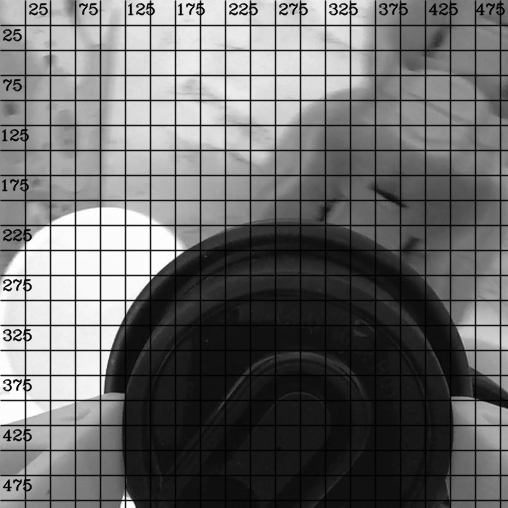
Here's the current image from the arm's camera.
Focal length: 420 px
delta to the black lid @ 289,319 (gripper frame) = Right: 0.1 centimeters, up: 2.5 centimeters and forward: 0.2 centimeters
